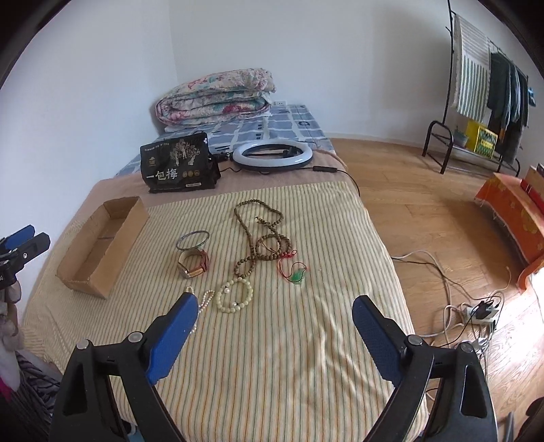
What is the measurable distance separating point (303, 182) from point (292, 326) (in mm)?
372

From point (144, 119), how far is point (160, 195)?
2.776 ft

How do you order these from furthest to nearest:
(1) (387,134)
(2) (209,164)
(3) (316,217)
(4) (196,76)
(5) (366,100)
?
(1) (387,134)
(5) (366,100)
(4) (196,76)
(2) (209,164)
(3) (316,217)

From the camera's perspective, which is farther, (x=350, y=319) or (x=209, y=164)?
(x=209, y=164)

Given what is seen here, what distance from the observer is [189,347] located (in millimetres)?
252

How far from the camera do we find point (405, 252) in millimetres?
738

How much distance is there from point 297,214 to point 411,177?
1.210 meters

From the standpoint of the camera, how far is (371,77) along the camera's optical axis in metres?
1.200

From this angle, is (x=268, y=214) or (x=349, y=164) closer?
(x=268, y=214)

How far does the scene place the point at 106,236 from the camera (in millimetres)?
421

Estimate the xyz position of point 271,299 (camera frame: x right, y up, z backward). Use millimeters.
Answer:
(-3, -94, -304)

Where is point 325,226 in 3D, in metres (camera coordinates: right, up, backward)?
(0.100, 0.019, -0.400)

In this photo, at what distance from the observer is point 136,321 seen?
27.5cm

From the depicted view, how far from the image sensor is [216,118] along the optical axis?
1.099m

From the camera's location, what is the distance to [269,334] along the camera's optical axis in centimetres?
26.5

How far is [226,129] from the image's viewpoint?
98.6 centimetres

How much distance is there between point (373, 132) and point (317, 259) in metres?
1.761
